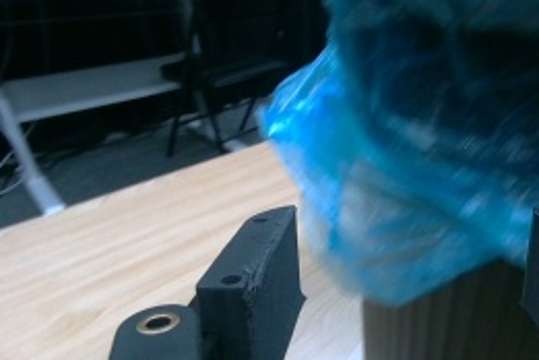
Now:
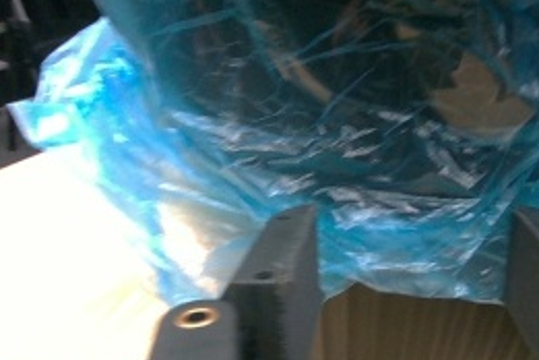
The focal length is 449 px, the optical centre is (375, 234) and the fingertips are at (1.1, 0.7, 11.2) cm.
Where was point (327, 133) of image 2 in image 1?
[501, 137]
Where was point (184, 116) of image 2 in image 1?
[397, 122]
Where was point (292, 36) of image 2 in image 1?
[487, 71]
